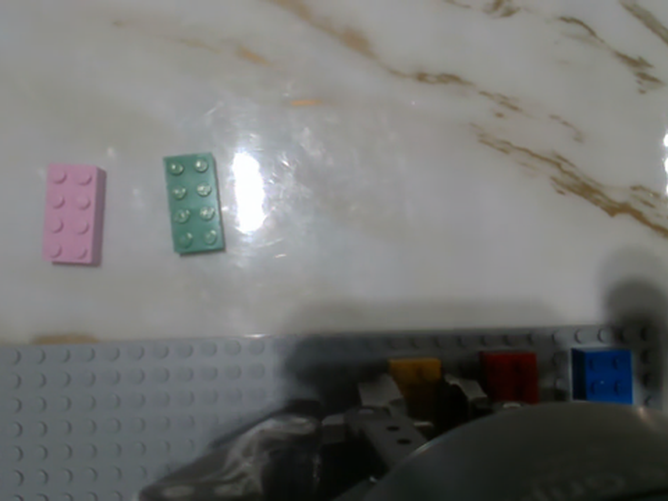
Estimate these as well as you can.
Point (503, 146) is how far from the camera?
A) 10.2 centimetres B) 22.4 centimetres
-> B
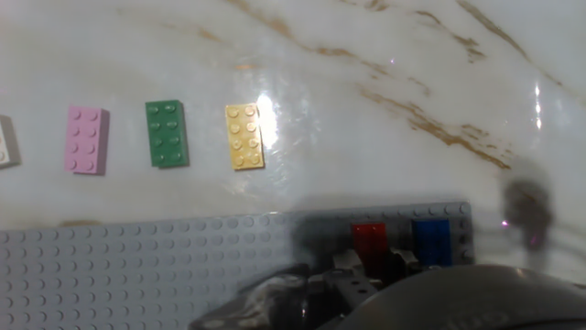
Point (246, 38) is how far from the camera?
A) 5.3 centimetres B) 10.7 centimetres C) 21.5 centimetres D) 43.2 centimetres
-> C
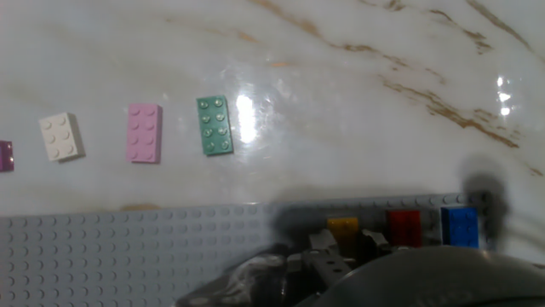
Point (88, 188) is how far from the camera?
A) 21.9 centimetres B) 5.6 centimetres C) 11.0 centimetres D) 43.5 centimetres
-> A
